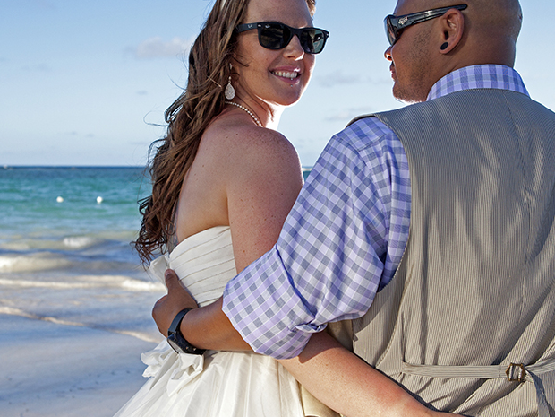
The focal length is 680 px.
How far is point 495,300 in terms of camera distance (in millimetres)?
1369

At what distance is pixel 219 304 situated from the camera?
64.9 inches

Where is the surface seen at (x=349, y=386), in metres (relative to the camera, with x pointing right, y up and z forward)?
(0.15, -0.38, 1.48)

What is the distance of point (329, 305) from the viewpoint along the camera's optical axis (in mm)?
1362

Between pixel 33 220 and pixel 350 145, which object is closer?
pixel 350 145

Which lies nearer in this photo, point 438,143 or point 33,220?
point 438,143

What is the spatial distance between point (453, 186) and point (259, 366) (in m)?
0.74

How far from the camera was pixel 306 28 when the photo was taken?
7.22 ft

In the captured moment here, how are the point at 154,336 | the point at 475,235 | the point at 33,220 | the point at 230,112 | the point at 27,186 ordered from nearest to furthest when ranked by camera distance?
the point at 475,235
the point at 230,112
the point at 154,336
the point at 33,220
the point at 27,186

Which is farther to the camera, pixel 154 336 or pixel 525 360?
pixel 154 336

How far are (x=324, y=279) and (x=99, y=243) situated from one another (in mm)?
14935

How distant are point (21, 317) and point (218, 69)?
6322 mm

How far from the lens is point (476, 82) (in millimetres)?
1512

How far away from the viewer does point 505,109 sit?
143 cm

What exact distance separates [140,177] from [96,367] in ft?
12.0

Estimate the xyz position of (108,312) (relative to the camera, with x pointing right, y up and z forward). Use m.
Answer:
(-2.03, -1.25, 8.08)

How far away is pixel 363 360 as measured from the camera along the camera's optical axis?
1482mm

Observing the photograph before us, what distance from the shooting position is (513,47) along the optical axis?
1.63 metres

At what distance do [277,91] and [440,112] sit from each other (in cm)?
87

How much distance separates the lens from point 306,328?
1.40 m

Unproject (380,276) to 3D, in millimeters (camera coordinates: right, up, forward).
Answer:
(205, -136, 1381)

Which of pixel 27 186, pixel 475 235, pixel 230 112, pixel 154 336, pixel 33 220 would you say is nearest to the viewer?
pixel 475 235

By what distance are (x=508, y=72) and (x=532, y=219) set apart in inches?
14.1
